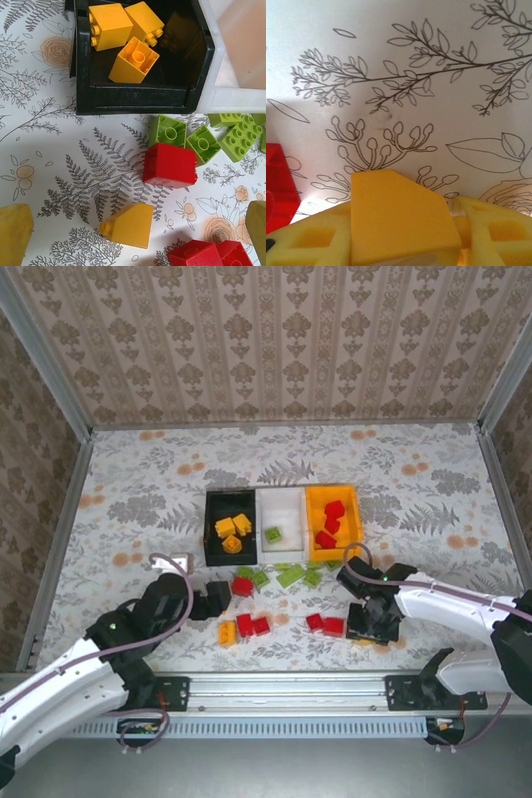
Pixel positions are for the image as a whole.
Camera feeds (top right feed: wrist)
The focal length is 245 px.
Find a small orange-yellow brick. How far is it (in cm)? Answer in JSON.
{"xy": [396, 213], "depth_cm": 7.2}
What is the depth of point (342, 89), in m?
0.071
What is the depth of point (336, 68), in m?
0.068
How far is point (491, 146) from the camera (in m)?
0.078
